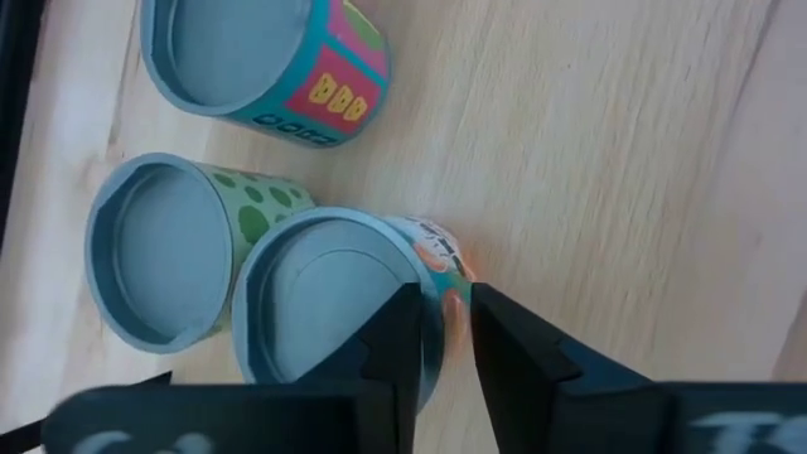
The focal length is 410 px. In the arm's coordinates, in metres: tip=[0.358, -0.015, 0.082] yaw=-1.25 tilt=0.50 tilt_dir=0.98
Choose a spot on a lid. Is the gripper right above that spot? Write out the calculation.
Lid: pixel (158, 246)
Where the gripper would land: (445, 302)
Offset right in the picture ≈ -0.097 m
Offset up in the picture ≈ 0.015 m
Picture right, in the arm's axes = (cos(yaw), sin(yaw)) = (cos(-1.25), sin(-1.25)) = (0.315, -0.949)
Picture up, in the arm's axes = (-sin(yaw), cos(yaw)) = (0.949, 0.315)
Move = offset right × picture right + offset up × picture up = -0.097 × (0.315, -0.949) + 0.015 × (0.949, 0.315) = (-0.016, 0.097) m
Target = tip + move = (0.358, -0.015) + (-0.016, 0.097) = (0.342, 0.082) m
Distance to move = √((-0.016)² + 0.097²) = 0.098 m
Lined up (within 0.02 m)? 0.098 ≥ 0.02, so no
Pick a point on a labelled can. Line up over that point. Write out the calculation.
Labelled can: pixel (272, 64)
Where the gripper would land: (445, 302)
Offset right in the picture ≈ -0.050 m
Offset up in the picture ≈ 0.069 m
Picture right, in the arm's axes = (cos(yaw), sin(yaw)) = (cos(-1.25), sin(-1.25)) = (0.315, -0.949)
Picture up, in the arm's axes = (-sin(yaw), cos(yaw)) = (0.949, 0.315)
Move = offset right × picture right + offset up × picture up = -0.050 × (0.315, -0.949) + 0.069 × (0.949, 0.315) = (0.050, 0.069) m
Target = tip + move = (0.358, -0.015) + (0.050, 0.069) = (0.408, 0.054) m
Distance to move = √(0.050² + 0.069²) = 0.085 m
Lined up before the move (within 0.02 m)? 0.085 ≥ 0.02, so no
